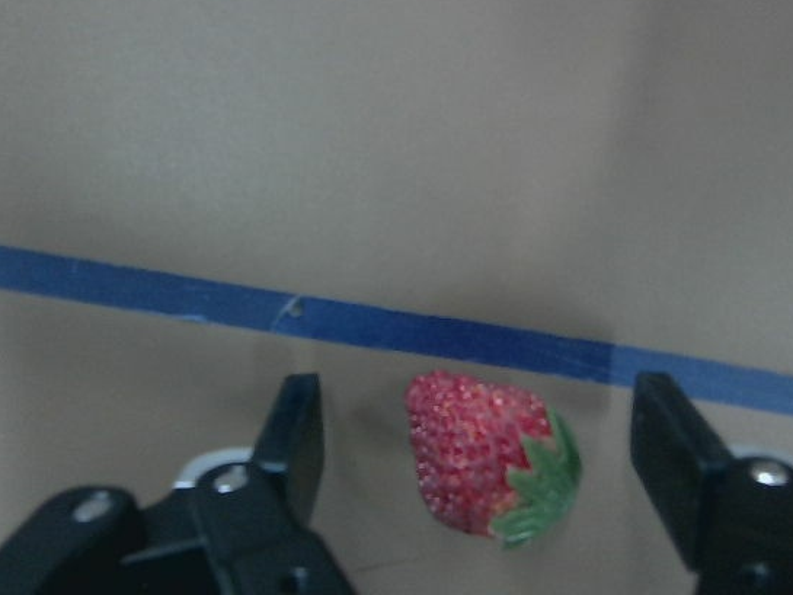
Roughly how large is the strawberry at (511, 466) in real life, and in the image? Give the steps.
True size ≈ 3.4 cm
Opposite edges: (410, 441), (577, 483)
Size in pixels = √((577 - 410)² + (483 - 441)²) = 172 px
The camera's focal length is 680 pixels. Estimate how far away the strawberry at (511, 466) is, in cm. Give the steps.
Depth = focal length × true size / size in pixels = 680 × 3.4 / 172 = 13.4 cm
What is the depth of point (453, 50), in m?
0.135
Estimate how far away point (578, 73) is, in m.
0.137
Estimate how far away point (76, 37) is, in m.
0.133
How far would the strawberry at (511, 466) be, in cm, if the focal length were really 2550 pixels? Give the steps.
Depth = focal length × true size / size in pixels = 2550 × 3.4 / 172 = 50.4 cm
